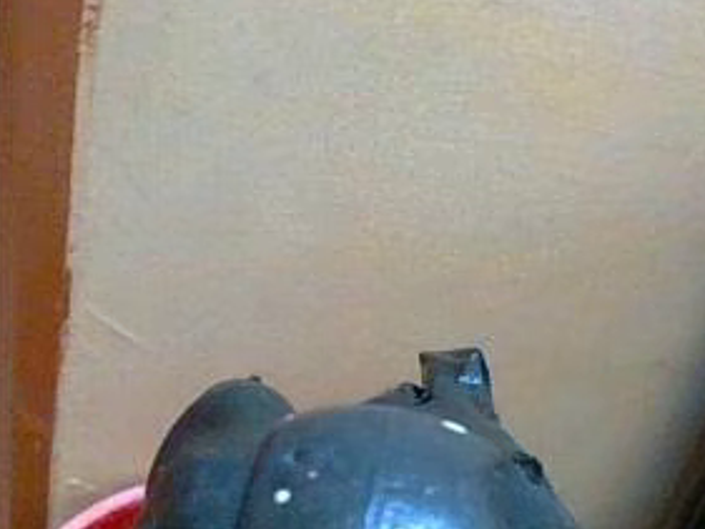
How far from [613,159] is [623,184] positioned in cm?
2.0

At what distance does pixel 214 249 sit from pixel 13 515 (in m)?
0.231

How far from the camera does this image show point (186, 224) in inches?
20.15

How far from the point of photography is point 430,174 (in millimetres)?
534

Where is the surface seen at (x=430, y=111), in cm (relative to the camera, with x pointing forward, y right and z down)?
(50.9, 3.7, -7.3)

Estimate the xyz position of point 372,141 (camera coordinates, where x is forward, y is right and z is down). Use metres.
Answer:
(0.510, 0.009, -0.059)

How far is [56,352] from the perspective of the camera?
0.536 metres

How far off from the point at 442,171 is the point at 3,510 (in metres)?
0.342

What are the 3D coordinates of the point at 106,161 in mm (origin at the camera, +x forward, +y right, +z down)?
(476, -116, -48)

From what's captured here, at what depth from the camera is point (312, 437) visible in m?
0.063

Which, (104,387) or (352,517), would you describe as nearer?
(352,517)

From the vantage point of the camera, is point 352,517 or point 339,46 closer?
point 352,517

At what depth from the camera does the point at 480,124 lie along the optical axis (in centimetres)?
52.3

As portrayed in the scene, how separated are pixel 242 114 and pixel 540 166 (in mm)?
167

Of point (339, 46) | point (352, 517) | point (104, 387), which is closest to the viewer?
point (352, 517)

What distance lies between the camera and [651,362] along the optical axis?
0.687 m

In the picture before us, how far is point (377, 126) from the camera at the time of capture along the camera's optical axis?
505 millimetres

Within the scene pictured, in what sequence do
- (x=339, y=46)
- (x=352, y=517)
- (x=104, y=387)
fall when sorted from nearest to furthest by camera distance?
(x=352, y=517)
(x=339, y=46)
(x=104, y=387)

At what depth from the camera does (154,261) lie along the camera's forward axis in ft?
1.712

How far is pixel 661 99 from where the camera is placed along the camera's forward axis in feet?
1.795

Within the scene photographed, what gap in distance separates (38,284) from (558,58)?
27.8 centimetres

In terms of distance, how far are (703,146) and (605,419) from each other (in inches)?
8.72

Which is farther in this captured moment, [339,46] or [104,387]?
[104,387]
